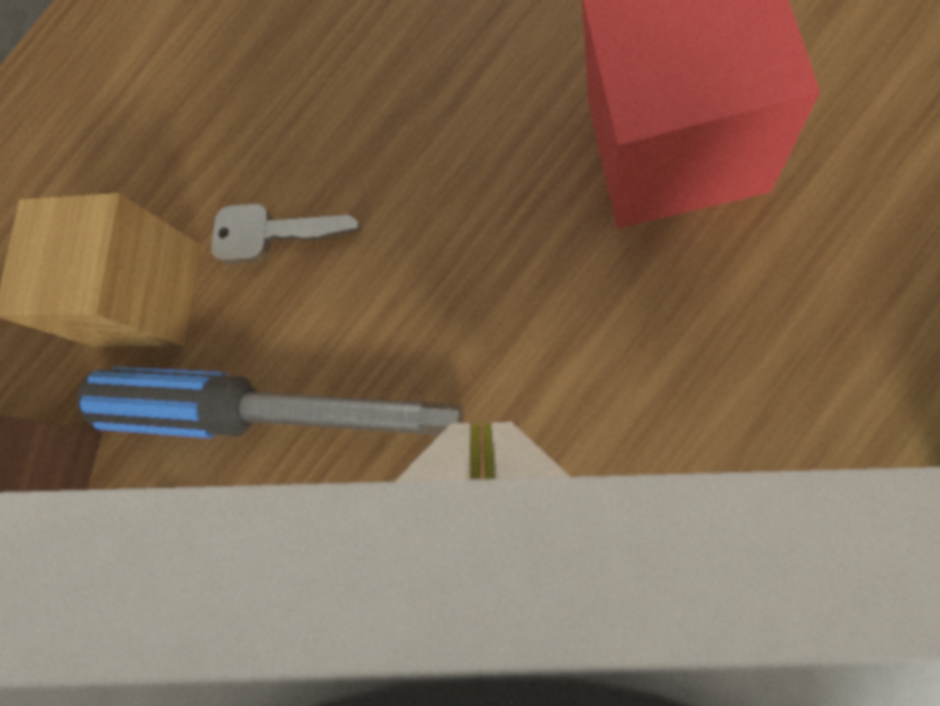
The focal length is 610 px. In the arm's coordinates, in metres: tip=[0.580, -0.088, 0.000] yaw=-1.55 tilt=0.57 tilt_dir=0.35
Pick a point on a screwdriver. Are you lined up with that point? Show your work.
Screwdriver: at (238, 406)
Going straight down, the gripper lands at: (498, 441)
Error right in the image ≈ -0.069 m
Error up in the image ≈ 0.011 m
Image right, in the arm's axes = (cos(yaw), sin(yaw)) = (cos(-1.55), sin(-1.55)) = (0.021, -1.000)
Image up, in the arm's axes = (-sin(yaw), cos(yaw)) = (1.000, 0.021)
Move = error right × image right + error up × image up = -0.069 × (0.021, -1.000) + 0.011 × (1.000, 0.021) = (0.010, 0.069) m
Target = tip + move = (0.580, -0.088) + (0.010, 0.069) = (0.590, -0.019) m
Length of the move = √(0.010² + 0.069²) = 0.070 m
Lined up (within 0.02 m)? 0.070 ≥ 0.02, so no
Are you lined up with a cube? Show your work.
Cube: at (693, 99)
Going straight down, the gripper lands at: (498, 441)
Error right in the image ≈ 0.051 m
Error up in the image ≈ 0.065 m
Image right, in the arm's axes = (cos(yaw), sin(yaw)) = (cos(-1.55), sin(-1.55)) = (0.021, -1.000)
Image up, in the arm's axes = (-sin(yaw), cos(yaw)) = (1.000, 0.021)
Move = error right × image right + error up × image up = 0.051 × (0.021, -1.000) + 0.065 × (1.000, 0.021) = (0.066, -0.050) m
Target = tip + move = (0.580, -0.088) + (0.066, -0.050) = (0.646, -0.138) m
Length of the move = √(0.066² + (-0.050)²) = 0.083 m
Lined up (within 0.02 m)? 0.083 ≥ 0.02, so no
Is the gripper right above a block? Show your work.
Block: at (99, 273)
Going straight down, the gripper lands at: (498, 441)
Error right in the image ≈ -0.099 m
Error up in the image ≈ 0.046 m
Image right, in the arm's axes = (cos(yaw), sin(yaw)) = (cos(-1.55), sin(-1.55)) = (0.021, -1.000)
Image up, in the arm's axes = (-sin(yaw), cos(yaw)) = (1.000, 0.021)
Move = error right × image right + error up × image up = -0.099 × (0.021, -1.000) + 0.046 × (1.000, 0.021) = (0.044, 0.100) m
Target = tip + move = (0.580, -0.088) + (0.044, 0.100) = (0.624, 0.012) m
Length of the move = √(0.044² + 0.100²) = 0.109 m
Lined up (within 0.02 m)? 0.109 ≥ 0.02, so no
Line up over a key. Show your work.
Key: at (261, 230)
Going straight down, the gripper lands at: (498, 441)
Error right in the image ≈ -0.072 m
Error up in the image ≈ 0.069 m
Image right, in the arm's axes = (cos(yaw), sin(yaw)) = (cos(-1.55), sin(-1.55)) = (0.021, -1.000)
Image up, in the arm's axes = (-sin(yaw), cos(yaw)) = (1.000, 0.021)
Move = error right × image right + error up × image up = -0.072 × (0.021, -1.000) + 0.069 × (1.000, 0.021) = (0.067, 0.073) m
Target = tip + move = (0.580, -0.088) + (0.067, 0.073) = (0.647, -0.015) m
Length of the move = √(0.067² + 0.073²) = 0.099 m
Lined up before the move (within 0.02 m)? 0.099 ≥ 0.02, so no
